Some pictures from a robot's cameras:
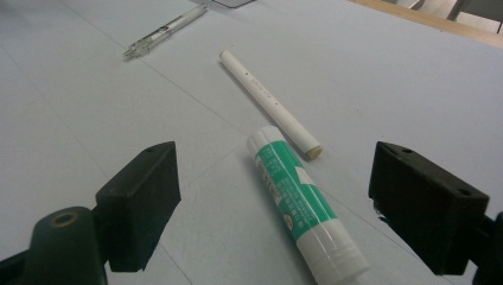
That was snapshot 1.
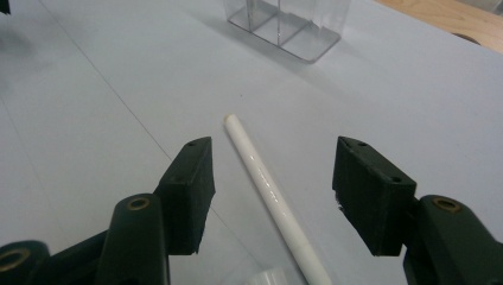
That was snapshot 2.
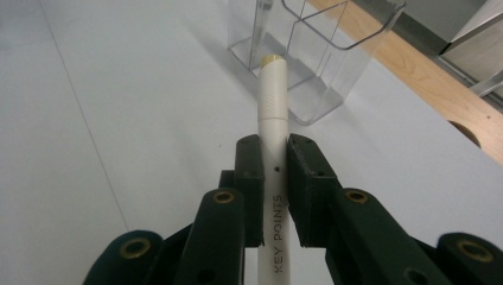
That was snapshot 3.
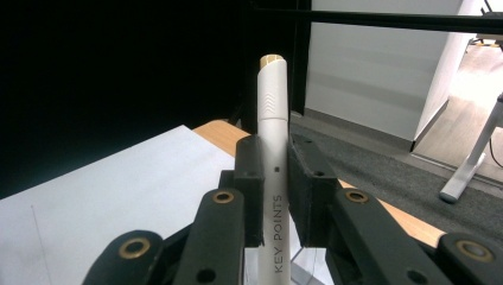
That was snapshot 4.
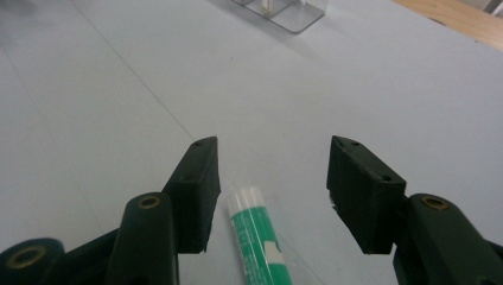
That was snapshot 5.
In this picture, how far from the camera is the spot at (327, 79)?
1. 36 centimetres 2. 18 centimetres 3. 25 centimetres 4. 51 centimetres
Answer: 3. 25 centimetres
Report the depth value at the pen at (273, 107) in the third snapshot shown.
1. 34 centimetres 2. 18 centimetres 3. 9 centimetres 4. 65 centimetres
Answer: 3. 9 centimetres
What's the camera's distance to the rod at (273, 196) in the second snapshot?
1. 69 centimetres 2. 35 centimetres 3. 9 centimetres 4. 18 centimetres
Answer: 4. 18 centimetres
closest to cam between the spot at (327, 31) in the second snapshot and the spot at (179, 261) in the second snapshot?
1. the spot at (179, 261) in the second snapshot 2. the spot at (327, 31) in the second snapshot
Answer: 1. the spot at (179, 261) in the second snapshot
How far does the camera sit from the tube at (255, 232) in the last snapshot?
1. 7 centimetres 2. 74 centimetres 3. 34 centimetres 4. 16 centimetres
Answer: 4. 16 centimetres
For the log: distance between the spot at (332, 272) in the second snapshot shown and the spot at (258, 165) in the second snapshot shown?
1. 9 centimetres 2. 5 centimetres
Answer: 1. 9 centimetres
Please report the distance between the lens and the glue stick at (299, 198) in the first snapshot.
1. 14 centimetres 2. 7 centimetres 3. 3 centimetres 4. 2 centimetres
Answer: 1. 14 centimetres
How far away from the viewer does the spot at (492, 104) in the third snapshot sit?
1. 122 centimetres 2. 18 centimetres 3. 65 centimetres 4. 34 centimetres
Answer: 1. 122 centimetres
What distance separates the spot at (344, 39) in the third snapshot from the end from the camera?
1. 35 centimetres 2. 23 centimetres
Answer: 2. 23 centimetres
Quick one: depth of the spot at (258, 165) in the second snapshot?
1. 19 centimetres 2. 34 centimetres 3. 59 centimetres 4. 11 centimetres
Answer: 1. 19 centimetres
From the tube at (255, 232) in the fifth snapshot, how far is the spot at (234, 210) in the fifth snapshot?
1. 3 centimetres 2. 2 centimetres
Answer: 2. 2 centimetres
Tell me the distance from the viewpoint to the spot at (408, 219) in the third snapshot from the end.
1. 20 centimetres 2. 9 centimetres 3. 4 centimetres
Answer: 1. 20 centimetres
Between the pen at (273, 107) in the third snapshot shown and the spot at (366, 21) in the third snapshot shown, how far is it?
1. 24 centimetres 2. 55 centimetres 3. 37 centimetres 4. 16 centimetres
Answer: 4. 16 centimetres
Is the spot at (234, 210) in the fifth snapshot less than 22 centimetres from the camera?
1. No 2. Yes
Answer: 2. Yes
